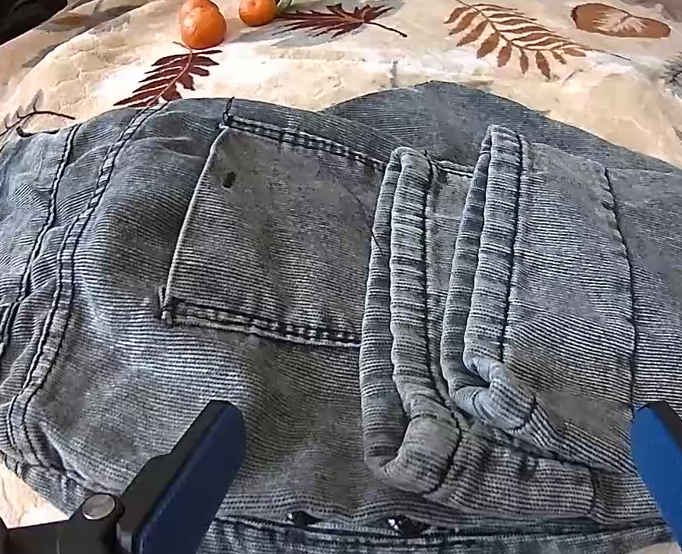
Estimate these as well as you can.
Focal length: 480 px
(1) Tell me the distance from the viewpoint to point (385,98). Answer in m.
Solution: 0.25 m
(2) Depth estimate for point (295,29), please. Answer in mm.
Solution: 376 mm
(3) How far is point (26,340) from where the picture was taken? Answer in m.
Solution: 0.15 m
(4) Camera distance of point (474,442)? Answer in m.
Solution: 0.13 m
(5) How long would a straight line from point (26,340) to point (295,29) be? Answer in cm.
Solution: 33 cm
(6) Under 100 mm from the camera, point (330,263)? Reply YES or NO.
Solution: NO
